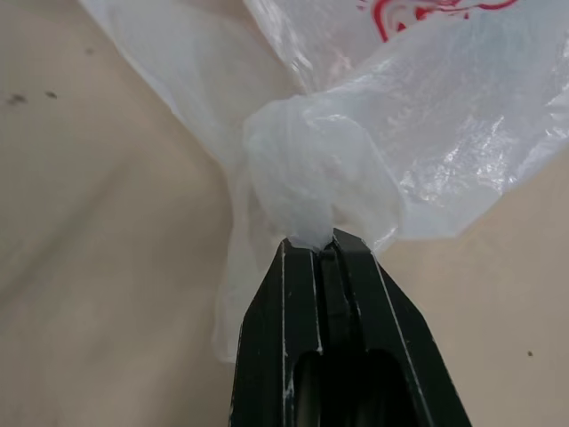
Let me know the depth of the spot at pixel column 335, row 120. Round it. 10 cm
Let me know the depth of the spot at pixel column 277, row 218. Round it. 8 cm
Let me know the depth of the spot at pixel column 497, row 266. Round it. 14 cm
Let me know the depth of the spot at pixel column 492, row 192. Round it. 13 cm
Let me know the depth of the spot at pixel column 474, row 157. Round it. 12 cm
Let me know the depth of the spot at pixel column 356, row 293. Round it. 6 cm
